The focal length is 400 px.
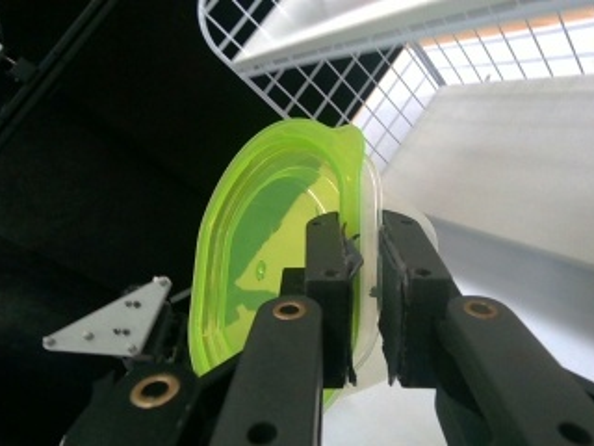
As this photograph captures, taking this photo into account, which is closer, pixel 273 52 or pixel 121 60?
pixel 273 52

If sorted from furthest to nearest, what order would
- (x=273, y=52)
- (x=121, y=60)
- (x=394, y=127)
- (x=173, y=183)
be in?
1. (x=173, y=183)
2. (x=121, y=60)
3. (x=394, y=127)
4. (x=273, y=52)

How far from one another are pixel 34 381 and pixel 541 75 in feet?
4.375

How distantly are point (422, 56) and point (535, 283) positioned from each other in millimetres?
278

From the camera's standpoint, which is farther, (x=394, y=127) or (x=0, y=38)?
(x=0, y=38)

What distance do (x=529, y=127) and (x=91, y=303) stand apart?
1178 mm

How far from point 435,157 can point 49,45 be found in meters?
0.985

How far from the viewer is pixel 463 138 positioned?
0.363 meters

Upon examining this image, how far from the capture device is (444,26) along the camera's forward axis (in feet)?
0.472

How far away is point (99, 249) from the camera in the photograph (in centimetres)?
115.1

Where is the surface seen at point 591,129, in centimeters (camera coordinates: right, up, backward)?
(21.0, 6.7, -27.2)

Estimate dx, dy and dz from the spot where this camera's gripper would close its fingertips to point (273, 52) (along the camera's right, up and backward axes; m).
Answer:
(-0.031, 0.114, -0.146)

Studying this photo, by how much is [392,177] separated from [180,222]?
94.6cm

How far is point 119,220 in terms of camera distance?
1.162m

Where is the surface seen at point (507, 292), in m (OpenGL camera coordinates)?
(0.147, -0.048, -0.270)

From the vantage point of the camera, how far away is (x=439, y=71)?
45.8cm

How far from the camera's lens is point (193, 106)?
3.850 feet

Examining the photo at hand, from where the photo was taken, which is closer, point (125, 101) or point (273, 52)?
point (273, 52)

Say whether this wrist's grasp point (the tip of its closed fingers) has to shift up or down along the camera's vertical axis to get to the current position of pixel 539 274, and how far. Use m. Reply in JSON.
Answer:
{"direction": "down", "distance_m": 0.028}

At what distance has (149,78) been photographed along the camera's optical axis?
1.101m

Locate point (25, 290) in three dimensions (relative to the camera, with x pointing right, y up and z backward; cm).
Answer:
(-69.9, -17.5, -108.4)

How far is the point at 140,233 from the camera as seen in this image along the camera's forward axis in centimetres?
119.3

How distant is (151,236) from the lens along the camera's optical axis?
1.209 m

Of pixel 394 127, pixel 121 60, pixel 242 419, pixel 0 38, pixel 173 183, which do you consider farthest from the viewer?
pixel 173 183

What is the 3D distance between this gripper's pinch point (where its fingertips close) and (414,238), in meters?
0.021

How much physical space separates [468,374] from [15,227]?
122.4 cm

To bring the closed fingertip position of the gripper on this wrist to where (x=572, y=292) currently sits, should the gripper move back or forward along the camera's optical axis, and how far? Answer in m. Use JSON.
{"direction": "forward", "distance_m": 0.128}
